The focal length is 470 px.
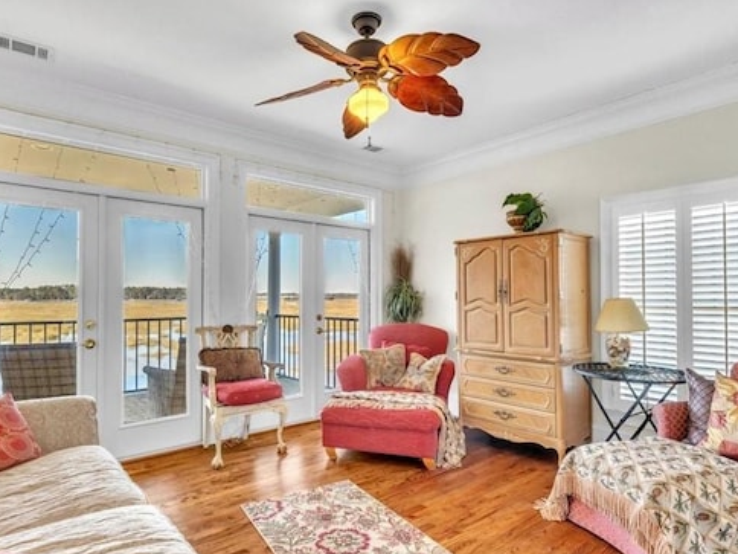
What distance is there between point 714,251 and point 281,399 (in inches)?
130

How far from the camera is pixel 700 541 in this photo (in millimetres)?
2018

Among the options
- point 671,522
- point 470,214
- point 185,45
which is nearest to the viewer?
point 671,522

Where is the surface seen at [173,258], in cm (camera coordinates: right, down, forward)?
(-165, -15, 385)

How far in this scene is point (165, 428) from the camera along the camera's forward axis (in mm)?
3725

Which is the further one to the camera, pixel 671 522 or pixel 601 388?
pixel 601 388

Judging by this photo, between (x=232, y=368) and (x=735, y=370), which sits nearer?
(x=735, y=370)

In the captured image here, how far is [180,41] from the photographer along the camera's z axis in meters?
2.76

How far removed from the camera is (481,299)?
4.04 m

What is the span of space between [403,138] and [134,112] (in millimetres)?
2291

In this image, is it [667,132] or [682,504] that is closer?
[682,504]

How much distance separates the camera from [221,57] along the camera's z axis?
294 cm

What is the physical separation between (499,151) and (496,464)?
2.83 metres

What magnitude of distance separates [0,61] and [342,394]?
3235 mm

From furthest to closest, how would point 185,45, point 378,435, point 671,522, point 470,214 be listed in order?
point 470,214, point 378,435, point 185,45, point 671,522

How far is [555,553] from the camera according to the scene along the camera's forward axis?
228 cm

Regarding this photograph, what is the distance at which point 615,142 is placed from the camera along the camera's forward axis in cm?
382

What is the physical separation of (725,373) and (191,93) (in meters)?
4.21

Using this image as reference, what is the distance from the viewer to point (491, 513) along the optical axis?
2.70 metres

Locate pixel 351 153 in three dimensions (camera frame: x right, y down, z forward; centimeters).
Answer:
(-19, -126, 486)

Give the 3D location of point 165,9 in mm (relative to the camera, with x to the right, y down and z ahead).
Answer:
(-1077, -1403, 2470)

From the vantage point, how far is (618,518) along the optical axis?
225cm

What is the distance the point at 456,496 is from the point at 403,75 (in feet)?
8.12
